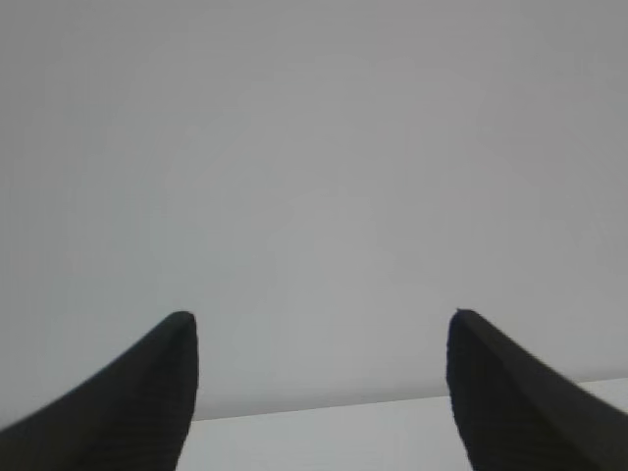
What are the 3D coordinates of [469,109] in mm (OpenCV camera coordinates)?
(188, -133, 587)

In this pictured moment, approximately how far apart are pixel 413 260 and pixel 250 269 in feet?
0.697

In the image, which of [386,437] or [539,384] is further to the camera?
[386,437]

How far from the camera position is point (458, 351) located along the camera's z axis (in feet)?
0.354

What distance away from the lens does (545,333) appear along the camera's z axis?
69.4 cm

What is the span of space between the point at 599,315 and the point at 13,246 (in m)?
0.774

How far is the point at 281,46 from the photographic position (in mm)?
539

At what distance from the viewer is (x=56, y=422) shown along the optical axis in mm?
71

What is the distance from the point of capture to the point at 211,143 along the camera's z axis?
0.558 m

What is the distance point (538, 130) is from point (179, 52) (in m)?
0.438

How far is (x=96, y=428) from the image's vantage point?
70 mm

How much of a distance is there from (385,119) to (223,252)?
0.256 meters

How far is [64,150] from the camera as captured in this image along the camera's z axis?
540 mm

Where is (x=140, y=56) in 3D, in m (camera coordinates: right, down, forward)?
(-0.187, -0.176, 0.524)

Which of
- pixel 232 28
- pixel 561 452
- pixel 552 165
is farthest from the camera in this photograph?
pixel 552 165

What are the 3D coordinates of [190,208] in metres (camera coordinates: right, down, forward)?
(-0.147, -0.013, 0.577)

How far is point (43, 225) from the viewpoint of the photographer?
56.0 centimetres

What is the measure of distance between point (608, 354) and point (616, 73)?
40.3 cm

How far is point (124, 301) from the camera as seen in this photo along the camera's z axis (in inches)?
23.60

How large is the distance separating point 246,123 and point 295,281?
0.684 ft

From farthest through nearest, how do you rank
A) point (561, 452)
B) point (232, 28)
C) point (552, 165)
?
point (552, 165), point (232, 28), point (561, 452)

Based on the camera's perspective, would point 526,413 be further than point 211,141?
No

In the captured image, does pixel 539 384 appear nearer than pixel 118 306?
Yes
